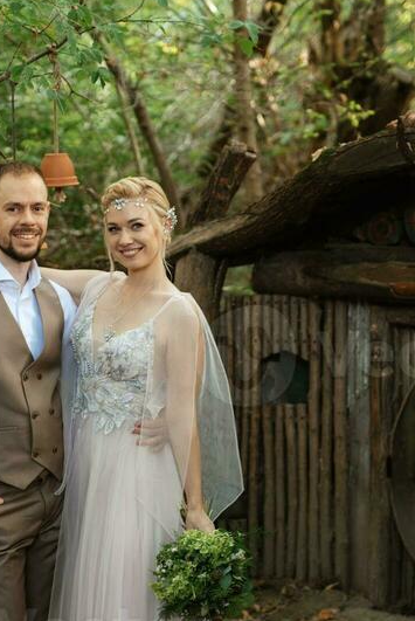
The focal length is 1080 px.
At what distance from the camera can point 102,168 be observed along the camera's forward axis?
986 cm

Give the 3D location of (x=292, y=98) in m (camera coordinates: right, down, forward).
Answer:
(0.76, -1.90, 9.92)

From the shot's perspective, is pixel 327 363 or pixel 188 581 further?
pixel 327 363

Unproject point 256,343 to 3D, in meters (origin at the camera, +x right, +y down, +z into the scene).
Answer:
(0.32, 0.22, 7.07)

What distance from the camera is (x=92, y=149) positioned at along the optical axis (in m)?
9.81

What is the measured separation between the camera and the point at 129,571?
4.42 m

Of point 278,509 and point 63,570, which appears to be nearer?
point 63,570

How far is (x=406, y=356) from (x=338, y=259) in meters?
0.72

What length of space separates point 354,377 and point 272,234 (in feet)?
3.36

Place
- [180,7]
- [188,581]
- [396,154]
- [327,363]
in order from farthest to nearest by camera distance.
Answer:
[180,7] > [327,363] > [396,154] > [188,581]

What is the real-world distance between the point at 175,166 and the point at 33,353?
6.70 m

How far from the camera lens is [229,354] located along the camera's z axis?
718 cm

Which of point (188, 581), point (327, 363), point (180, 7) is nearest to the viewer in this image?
point (188, 581)

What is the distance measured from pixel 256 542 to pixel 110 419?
9.63 ft

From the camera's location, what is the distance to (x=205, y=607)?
4.21 metres

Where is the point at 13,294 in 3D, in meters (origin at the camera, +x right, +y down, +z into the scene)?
(-0.80, -0.07, 4.39)

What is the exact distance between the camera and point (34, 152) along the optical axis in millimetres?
9311

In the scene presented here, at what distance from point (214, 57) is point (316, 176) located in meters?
3.74

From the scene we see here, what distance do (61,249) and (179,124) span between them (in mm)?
2208

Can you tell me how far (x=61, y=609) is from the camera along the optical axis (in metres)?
4.49

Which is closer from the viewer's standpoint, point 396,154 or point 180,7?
point 396,154

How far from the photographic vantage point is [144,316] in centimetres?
445

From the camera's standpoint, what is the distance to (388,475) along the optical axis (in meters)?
6.42
